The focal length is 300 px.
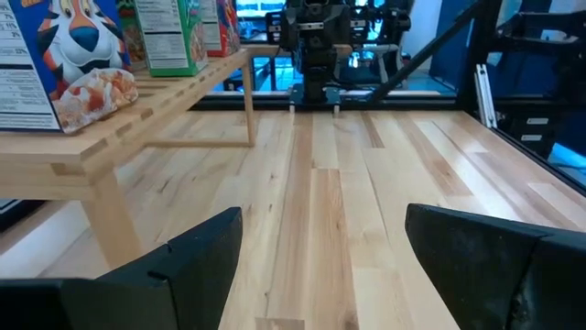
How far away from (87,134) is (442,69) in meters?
4.128

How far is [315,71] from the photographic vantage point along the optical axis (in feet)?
2.232

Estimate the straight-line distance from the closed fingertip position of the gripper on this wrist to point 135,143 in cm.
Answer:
13.5

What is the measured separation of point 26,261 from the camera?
0.960ft

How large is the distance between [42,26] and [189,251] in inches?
5.86

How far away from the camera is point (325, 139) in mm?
570

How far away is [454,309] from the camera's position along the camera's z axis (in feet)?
0.263

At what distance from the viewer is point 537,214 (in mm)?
359

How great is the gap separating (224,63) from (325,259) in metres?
0.255

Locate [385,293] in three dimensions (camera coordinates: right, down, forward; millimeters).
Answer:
(82, 113, 267)

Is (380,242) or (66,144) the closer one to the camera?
(66,144)

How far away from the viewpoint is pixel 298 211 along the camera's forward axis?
1.231 feet

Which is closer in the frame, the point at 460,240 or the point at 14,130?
the point at 460,240

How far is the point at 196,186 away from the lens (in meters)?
0.429

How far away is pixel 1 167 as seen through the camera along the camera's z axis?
14.4cm

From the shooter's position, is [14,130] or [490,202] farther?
[490,202]

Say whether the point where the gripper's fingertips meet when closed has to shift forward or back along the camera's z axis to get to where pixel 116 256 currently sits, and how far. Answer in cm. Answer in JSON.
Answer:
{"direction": "forward", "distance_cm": 6.5}

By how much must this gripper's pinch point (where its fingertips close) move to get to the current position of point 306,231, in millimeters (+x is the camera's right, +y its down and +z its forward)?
(2, 54, 232)

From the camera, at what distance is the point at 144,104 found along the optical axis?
0.668 feet

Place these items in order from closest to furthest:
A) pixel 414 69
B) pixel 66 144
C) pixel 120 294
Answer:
pixel 120 294
pixel 66 144
pixel 414 69

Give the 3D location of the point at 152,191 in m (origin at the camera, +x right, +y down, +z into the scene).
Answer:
(-0.204, 0.032, 0.420)

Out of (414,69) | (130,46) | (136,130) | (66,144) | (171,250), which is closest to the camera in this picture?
(171,250)

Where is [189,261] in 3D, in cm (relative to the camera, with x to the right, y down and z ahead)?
(-2.4, 2.2, 6.8)

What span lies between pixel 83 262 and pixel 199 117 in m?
0.464

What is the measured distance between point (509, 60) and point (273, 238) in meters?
3.797

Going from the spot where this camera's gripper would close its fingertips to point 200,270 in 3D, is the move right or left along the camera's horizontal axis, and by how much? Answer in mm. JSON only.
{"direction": "left", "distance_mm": 34}

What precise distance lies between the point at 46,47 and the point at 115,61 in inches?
1.78
